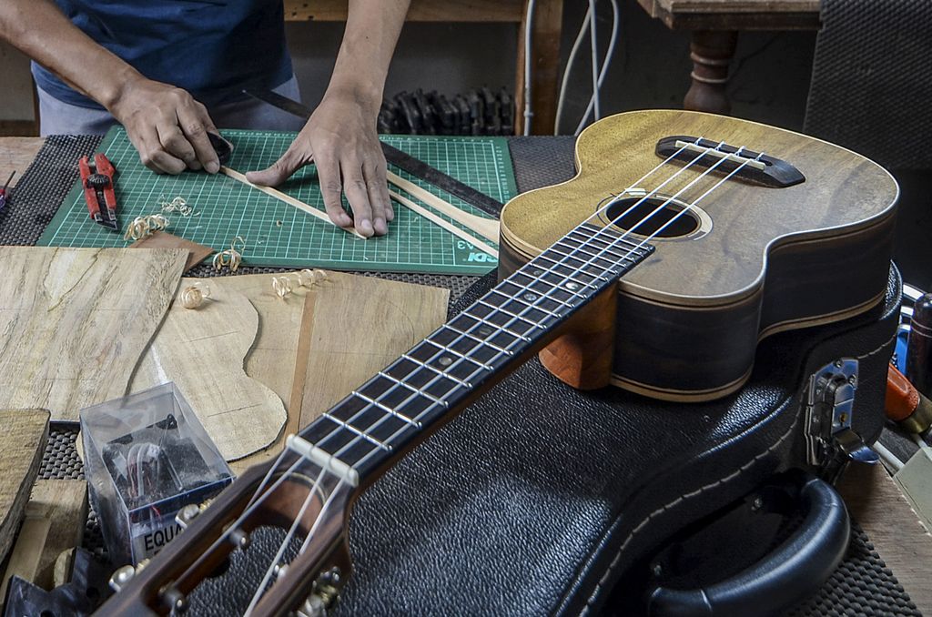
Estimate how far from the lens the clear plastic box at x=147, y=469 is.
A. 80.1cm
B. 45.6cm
A

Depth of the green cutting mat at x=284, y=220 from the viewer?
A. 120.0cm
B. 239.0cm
A

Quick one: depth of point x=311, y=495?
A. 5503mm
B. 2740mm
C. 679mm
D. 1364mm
C

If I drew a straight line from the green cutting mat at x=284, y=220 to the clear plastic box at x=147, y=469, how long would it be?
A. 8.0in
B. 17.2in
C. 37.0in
B

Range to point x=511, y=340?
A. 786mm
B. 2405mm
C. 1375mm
A

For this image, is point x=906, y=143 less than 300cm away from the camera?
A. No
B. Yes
B

